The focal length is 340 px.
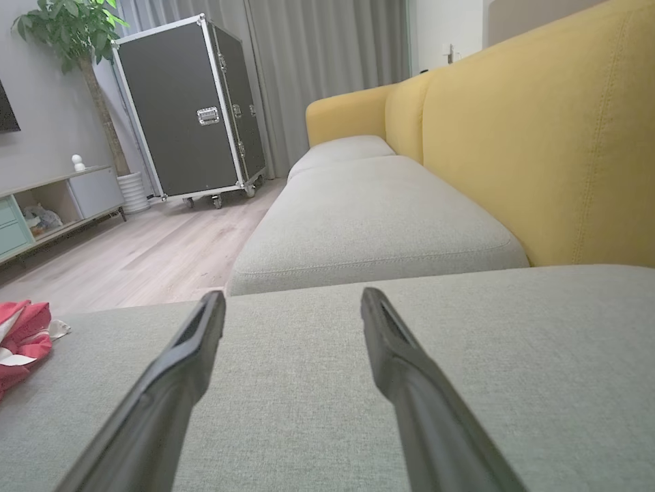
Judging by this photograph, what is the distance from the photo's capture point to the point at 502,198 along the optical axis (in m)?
0.752

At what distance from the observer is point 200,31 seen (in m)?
2.273

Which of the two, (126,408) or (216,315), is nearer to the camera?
(126,408)

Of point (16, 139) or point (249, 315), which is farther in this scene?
point (16, 139)

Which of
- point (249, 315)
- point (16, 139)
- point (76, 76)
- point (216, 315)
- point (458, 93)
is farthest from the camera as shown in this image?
point (76, 76)

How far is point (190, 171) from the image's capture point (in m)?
2.605

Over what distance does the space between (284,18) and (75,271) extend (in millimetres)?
2854

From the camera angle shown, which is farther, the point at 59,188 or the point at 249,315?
the point at 59,188

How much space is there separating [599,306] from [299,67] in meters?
3.510

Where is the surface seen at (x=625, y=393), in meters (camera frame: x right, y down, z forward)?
(0.215, 0.106, 0.251)

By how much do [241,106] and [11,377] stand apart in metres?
2.875

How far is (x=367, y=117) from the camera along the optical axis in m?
2.661

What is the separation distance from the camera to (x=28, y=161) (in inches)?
90.93

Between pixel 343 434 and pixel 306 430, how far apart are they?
2.7 centimetres

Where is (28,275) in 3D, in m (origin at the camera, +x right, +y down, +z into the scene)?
(-1.861, 0.172, 1.871)

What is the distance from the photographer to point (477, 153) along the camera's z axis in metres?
0.896

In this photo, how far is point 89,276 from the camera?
1697 mm

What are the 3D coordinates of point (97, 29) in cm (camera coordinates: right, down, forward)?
(-188.7, -179.2, 266.4)

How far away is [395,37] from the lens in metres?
3.265

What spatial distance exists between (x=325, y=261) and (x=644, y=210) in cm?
47.4

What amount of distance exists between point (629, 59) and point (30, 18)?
11.869 ft

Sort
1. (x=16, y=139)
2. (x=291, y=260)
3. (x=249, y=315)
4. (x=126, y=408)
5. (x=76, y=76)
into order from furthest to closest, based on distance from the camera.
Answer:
(x=76, y=76) > (x=16, y=139) > (x=291, y=260) > (x=249, y=315) > (x=126, y=408)

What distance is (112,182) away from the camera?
270.1cm
